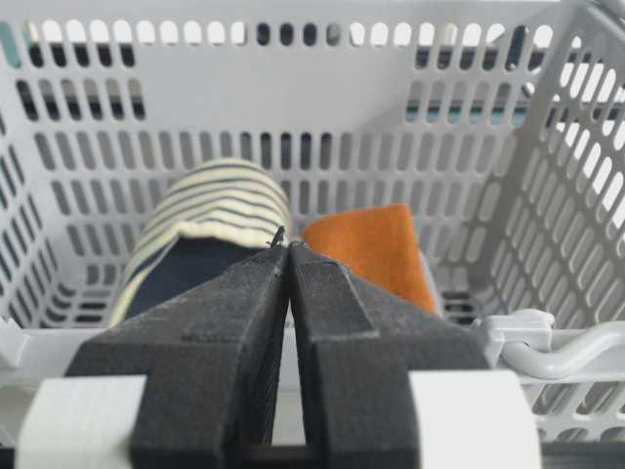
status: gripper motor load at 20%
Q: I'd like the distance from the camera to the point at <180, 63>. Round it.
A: about 44cm
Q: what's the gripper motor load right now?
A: the gripper motor load is 20%.
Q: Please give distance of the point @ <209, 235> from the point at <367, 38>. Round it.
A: about 17cm
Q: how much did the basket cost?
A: i can't tell its price from a photo.
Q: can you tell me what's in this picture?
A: a dark gripper with two fingers points into a light grey plastic basket holding a striped cloth item with a dark part and an orange piece of fabric.
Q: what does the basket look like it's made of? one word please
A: plastic
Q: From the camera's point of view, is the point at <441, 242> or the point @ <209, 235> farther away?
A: the point at <441, 242>
